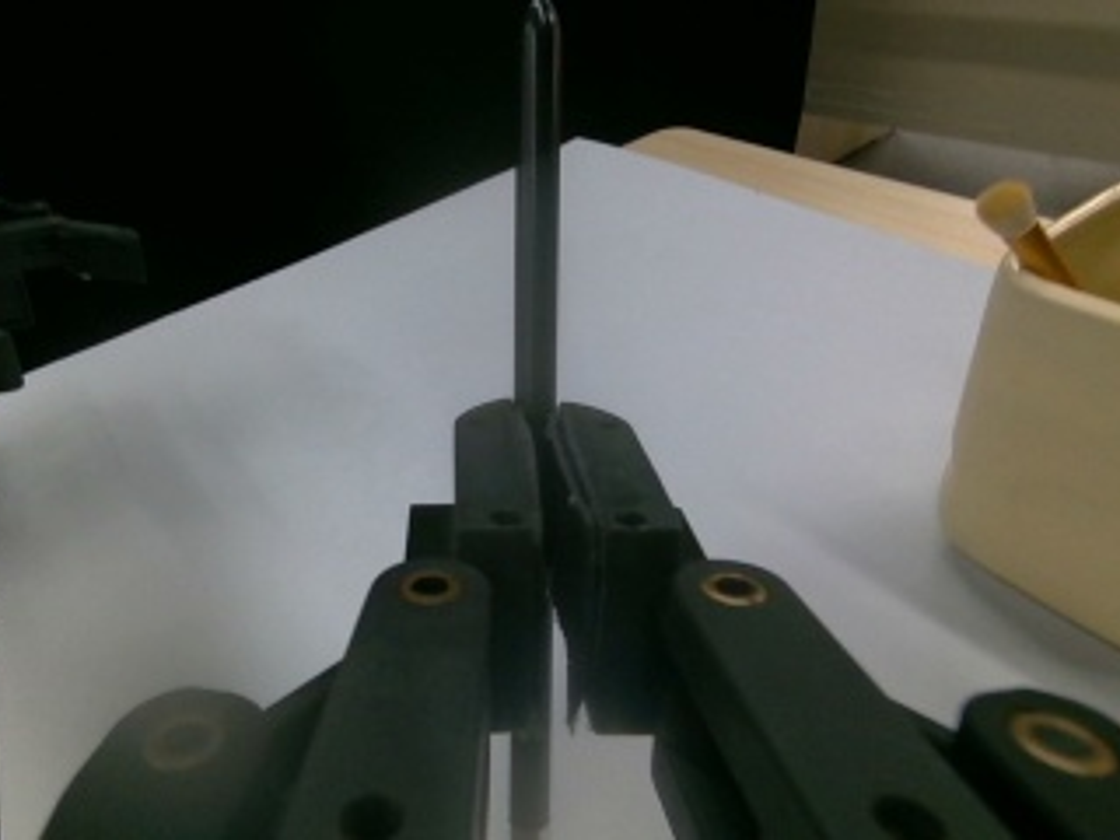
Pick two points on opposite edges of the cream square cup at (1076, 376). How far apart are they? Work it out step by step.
Real size ≈ 12.2 cm
Edges: (1076, 208), (1076, 621)
Size in the image = 621 − 208 = 413 px
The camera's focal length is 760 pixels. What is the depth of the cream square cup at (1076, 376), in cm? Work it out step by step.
Depth = focal length × real size ÷ size in the image = 760 × 12.2 ÷ 413 = 22.5 cm
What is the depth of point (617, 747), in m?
0.235
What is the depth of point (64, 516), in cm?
38.0
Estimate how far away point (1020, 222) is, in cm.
19.2
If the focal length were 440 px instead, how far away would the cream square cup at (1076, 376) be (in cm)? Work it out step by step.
Depth = focal length × real size ÷ size in the image = 440 × 12.2 ÷ 413 = 13.0 cm
